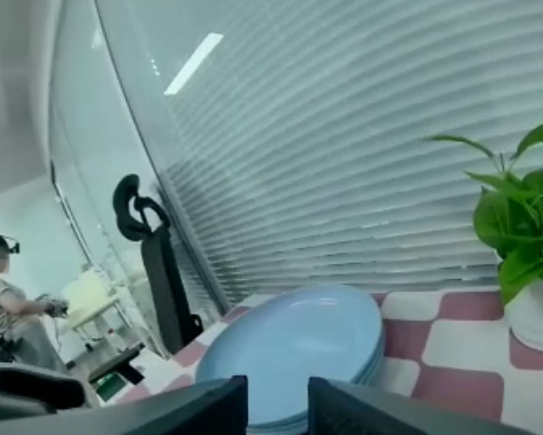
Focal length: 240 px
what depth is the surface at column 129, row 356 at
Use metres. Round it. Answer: 0.82 meters.
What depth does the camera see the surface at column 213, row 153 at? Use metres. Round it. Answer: 0.58 meters.
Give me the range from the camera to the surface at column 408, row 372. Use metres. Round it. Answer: 0.20 meters.
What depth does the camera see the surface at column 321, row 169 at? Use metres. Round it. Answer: 0.42 meters.
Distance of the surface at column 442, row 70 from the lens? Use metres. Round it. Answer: 0.26 meters.
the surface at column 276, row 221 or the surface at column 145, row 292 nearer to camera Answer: The surface at column 276, row 221.
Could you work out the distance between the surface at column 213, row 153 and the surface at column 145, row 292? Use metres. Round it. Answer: 0.84 meters.
